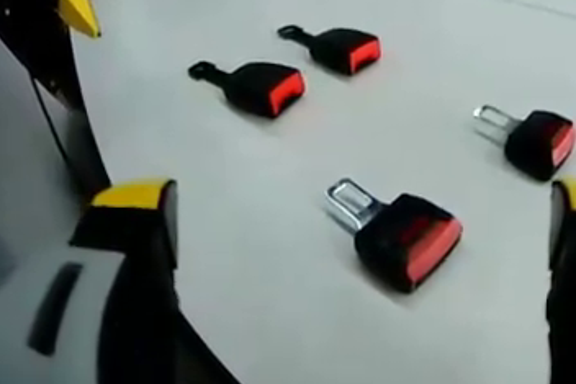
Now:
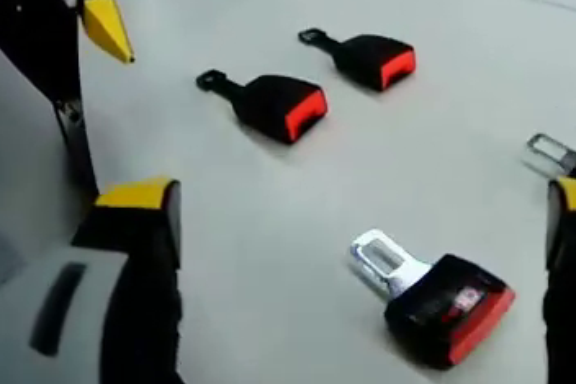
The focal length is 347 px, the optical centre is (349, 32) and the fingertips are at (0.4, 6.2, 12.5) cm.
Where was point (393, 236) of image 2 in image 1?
[360, 183]
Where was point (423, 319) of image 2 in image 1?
[384, 242]
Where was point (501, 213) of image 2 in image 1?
[456, 168]
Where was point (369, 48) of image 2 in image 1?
[339, 39]
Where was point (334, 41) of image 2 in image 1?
[309, 35]
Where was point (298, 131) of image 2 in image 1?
[280, 107]
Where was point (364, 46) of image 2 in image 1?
[335, 38]
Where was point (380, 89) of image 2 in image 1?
[349, 73]
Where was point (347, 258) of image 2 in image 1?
[322, 204]
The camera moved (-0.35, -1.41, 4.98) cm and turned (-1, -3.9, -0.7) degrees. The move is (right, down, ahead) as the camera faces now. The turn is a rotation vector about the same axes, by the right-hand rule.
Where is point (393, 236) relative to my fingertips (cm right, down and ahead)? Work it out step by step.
Match in image 1: (360, 183)
Lens distortion: too large to triangulate
Depth by eye ≈ 17.7 cm
Right of the camera ≈ 2.6 cm
Down from the camera ≈ 12.0 cm
From the fingertips = (right, down, depth) - fingertips = (2.6, 12.0, 17.7) - (0.4, 6.2, 12.5) = (2.2, 5.8, 5.2) cm
Between the fingers? no
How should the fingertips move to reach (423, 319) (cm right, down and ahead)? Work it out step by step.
Match in image 1: (384, 242)
Lens distortion: too large to triangulate
Depth by eye ≈ 10.8 cm
Right of the camera ≈ 3.2 cm
Down from the camera ≈ 12.4 cm
From the fingertips = (right, down, depth) - fingertips = (3.2, 12.4, 10.8) - (0.4, 6.2, 12.5) = (2.8, 6.2, -1.7) cm
Between the fingers? no
